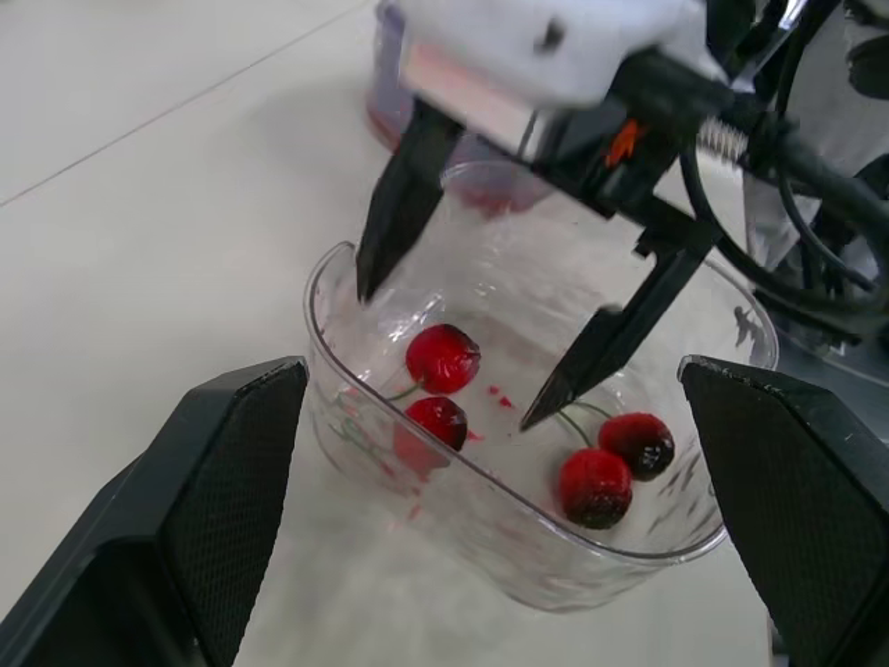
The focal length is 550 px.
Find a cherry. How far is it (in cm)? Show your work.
Position in the image: (442, 357)
Endpoints: (418, 334), (467, 384)
Apparent size = sqrt((467 - 418)^2 + (384 - 334)^2) = 70 px
Actual size: about 3.2 cm
Distance from the camera = focal length * actual size / apparent size = 550 * 3.2 / 70 = 25.1 cm
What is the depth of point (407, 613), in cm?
17.6
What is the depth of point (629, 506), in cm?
22.5
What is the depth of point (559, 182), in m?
0.161
